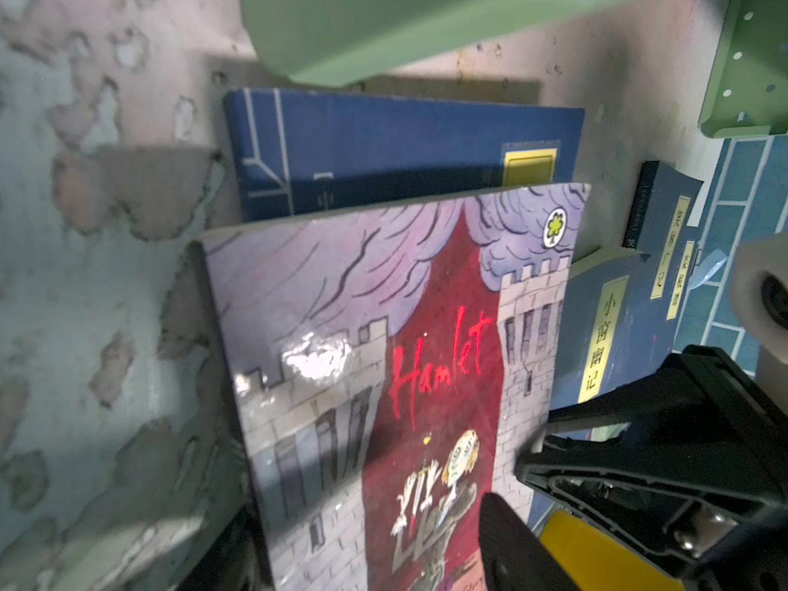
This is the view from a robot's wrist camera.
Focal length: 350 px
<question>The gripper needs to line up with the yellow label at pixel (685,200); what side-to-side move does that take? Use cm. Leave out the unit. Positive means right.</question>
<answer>29.7</answer>
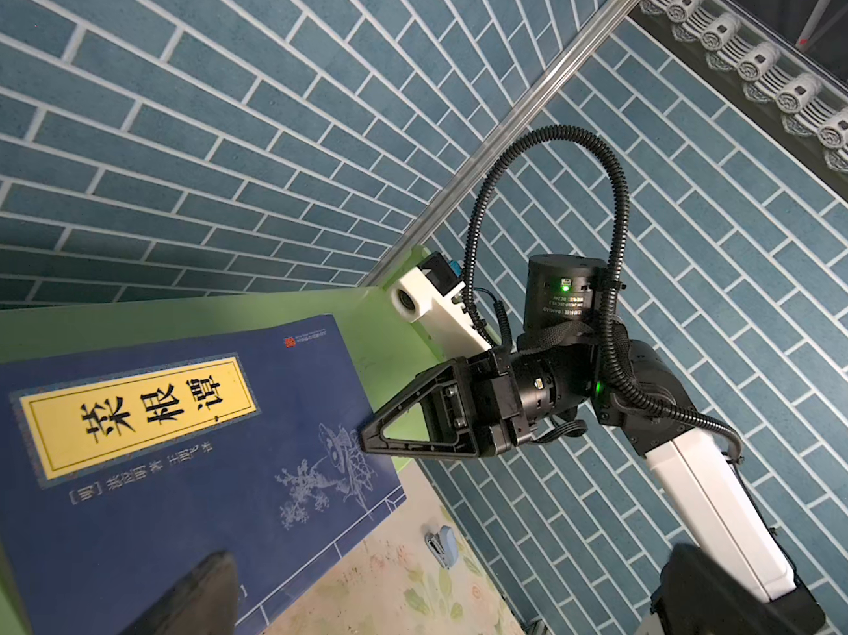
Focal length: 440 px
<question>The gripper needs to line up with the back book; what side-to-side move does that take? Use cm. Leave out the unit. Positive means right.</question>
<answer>-12.9</answer>
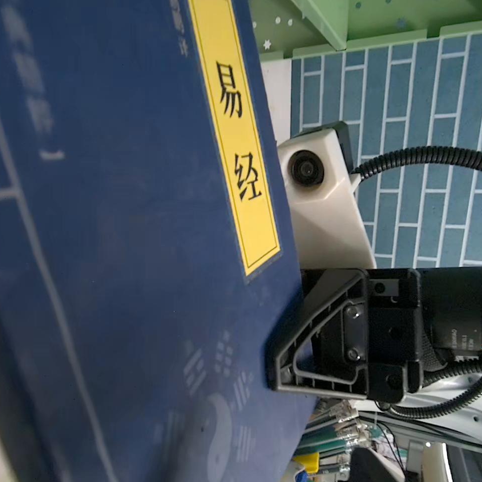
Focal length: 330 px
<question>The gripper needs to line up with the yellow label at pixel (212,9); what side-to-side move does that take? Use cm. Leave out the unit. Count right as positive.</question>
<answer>-0.9</answer>
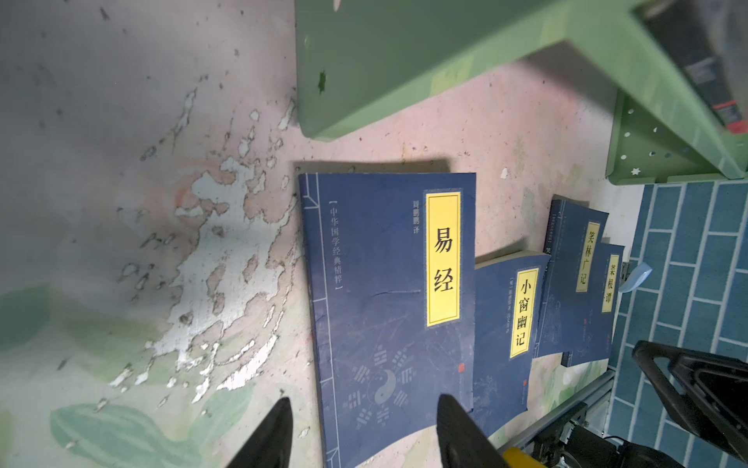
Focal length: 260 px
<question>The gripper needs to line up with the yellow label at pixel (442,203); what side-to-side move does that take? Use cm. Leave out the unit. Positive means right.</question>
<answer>5.7</answer>
